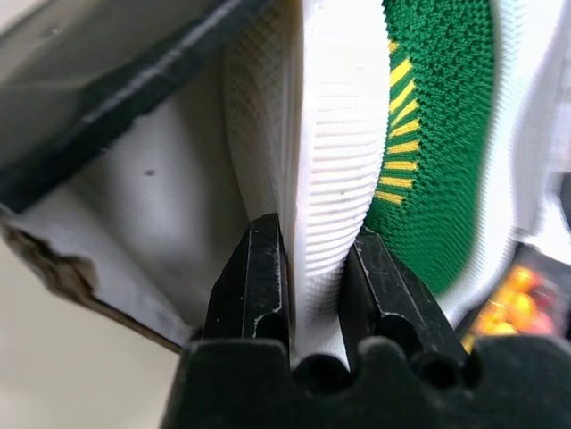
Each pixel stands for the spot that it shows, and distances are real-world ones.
- how far apart pixel (404, 30) and pixel (378, 366)
Roughly is fine. Answer in a sentence.
- In the real scene, pixel (404, 30) and pixel (378, 366) are separated by 3 inches, point to point.
- how far apart pixel (384, 86) and pixel (263, 303)
Roughly is fine. Answer in a sentence.
- In the real scene, pixel (384, 86) and pixel (263, 303) are separated by 2 inches, point to point.
- how far apart pixel (468, 177) and pixel (103, 96)
Roughly is fine. Answer in a sentence.
- In the real scene, pixel (468, 177) and pixel (103, 96) are separated by 3 inches, point to point.
